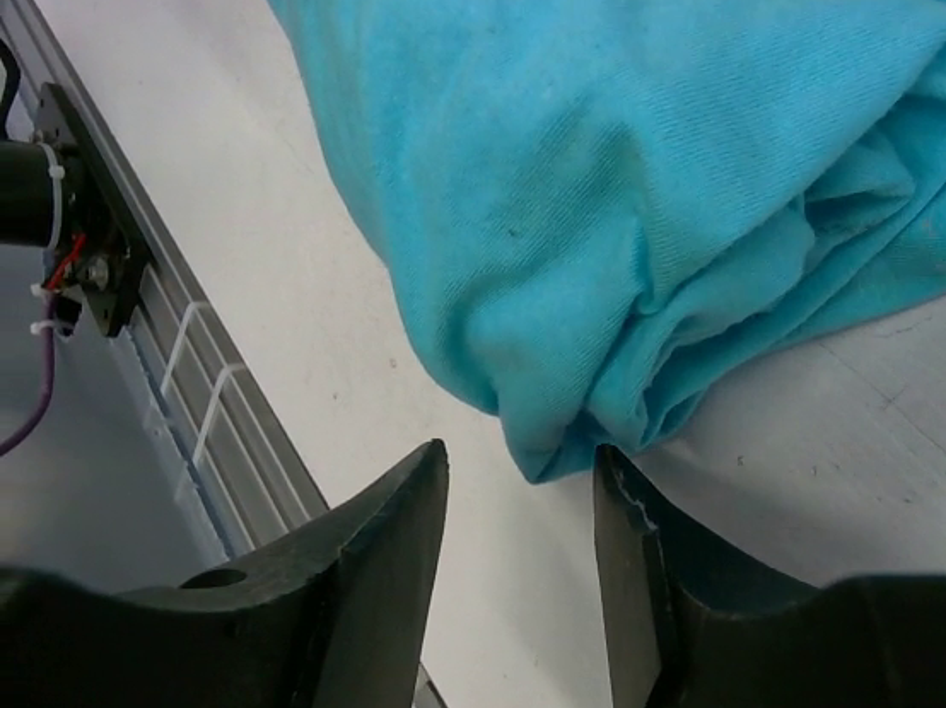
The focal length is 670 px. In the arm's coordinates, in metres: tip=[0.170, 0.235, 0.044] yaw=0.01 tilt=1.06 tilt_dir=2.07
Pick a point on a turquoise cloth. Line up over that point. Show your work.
Turquoise cloth: at (624, 181)
Where the gripper would land: (518, 461)
Error right in the picture ≈ 0.048 m
Error up in the picture ≈ 0.047 m
Picture right, in the arm's axes = (cos(yaw), sin(yaw)) = (cos(0.01), sin(0.01)) = (1.000, 0.010)
Picture up, in the arm's axes = (-sin(yaw), cos(yaw)) = (-0.010, 1.000)
Move = error right × picture right + error up × picture up = 0.048 × (1.000, 0.010) + 0.047 × (-0.010, 1.000) = (0.048, 0.047) m
New position = tip + move = (0.170, 0.235) + (0.048, 0.047) = (0.218, 0.282) m
Distance to move = √(0.048² + 0.047²) = 0.067 m
Lined up before moving (within 0.02 m)? 0.067 ≥ 0.02, so no
